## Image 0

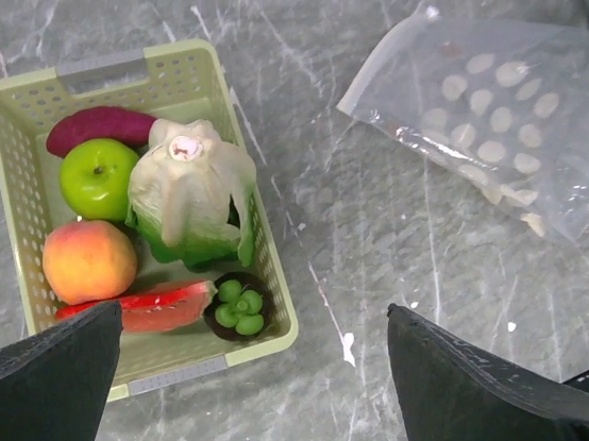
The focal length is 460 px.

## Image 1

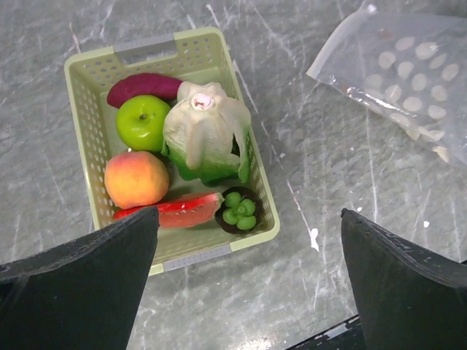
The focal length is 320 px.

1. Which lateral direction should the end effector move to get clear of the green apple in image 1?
right
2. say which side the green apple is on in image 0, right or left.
left
